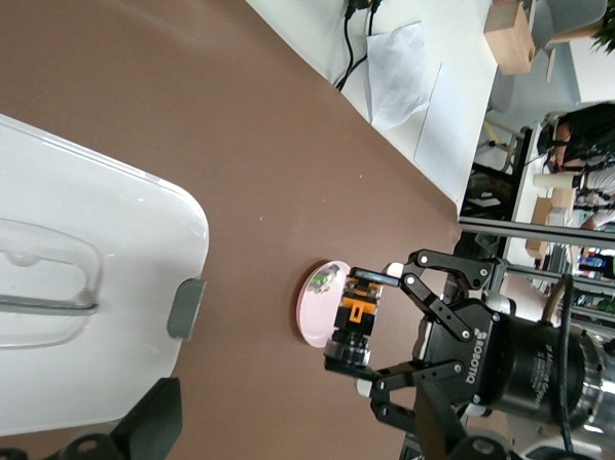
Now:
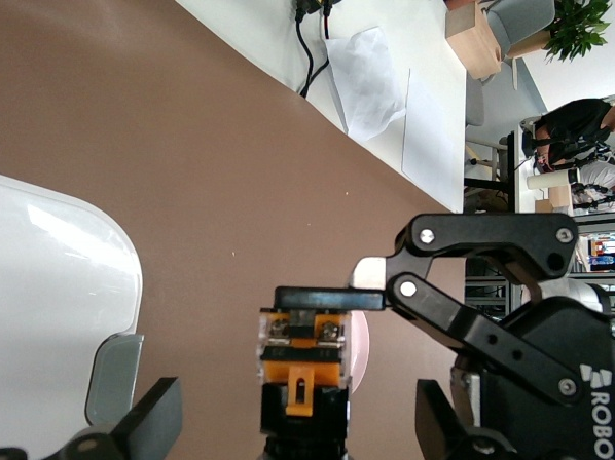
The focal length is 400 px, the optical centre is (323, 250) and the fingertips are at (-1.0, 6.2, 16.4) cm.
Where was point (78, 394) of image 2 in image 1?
[164, 316]
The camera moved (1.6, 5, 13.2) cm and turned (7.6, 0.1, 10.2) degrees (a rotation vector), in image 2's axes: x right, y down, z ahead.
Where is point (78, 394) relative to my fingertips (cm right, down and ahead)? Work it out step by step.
Same point in image 1: (164, 316)
Lens distortion: small
Without the rotation = (164, 316) rotated by (-7.6, -0.1, -10.2) degrees = (177, 401)
Shift in x = 177 - 78 = 99 px
Pixels from centre = 177 - 323 = -146 px
Depth = (focal length * move right - pixels from centre * move ahead) / shift = (400 * 1.6 - (-146) * 13.2) / 99 = (640 - (-1927.2)) / 99 = 2567.2 / 99 = 25.9 cm
Right of the camera ~ -16.0 cm
Down from the camera ~ 9.5 cm
Offset = (right, down, depth) - fingertips = (-16.0, 9.5, 25.9) - (-1.0, 6.2, 16.4) = (-15.0, 3.3, 9.5) cm
Is that point where the fingertips would close? no
